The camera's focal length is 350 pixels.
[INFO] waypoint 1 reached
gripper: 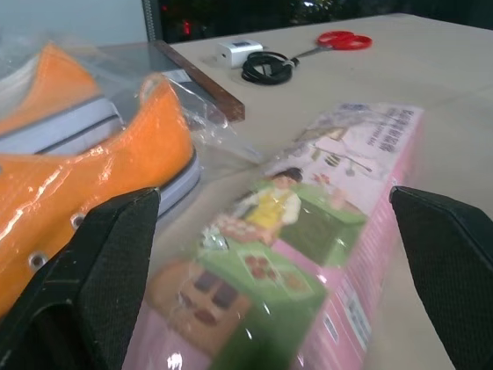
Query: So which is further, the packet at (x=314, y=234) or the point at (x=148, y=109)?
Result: The point at (x=148, y=109)
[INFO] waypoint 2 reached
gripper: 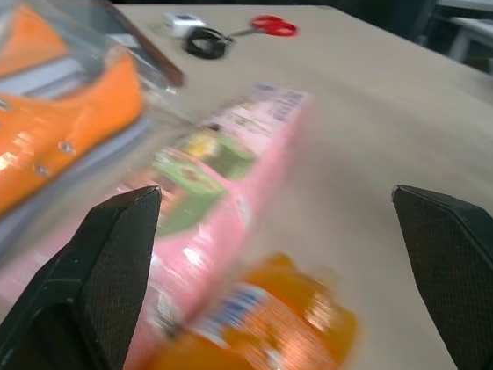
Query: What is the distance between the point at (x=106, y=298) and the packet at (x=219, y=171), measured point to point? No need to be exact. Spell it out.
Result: Fourteen centimetres
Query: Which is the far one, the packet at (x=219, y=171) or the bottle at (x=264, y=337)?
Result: The packet
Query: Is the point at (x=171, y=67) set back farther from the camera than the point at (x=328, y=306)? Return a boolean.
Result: True
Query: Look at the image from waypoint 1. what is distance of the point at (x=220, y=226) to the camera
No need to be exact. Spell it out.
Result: Thirteen centimetres
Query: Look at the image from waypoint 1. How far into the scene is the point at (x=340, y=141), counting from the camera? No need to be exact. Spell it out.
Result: Eighteen centimetres
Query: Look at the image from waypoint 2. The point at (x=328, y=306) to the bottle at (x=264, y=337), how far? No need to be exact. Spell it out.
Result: Three centimetres
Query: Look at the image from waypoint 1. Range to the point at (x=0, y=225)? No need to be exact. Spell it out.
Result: Twelve centimetres
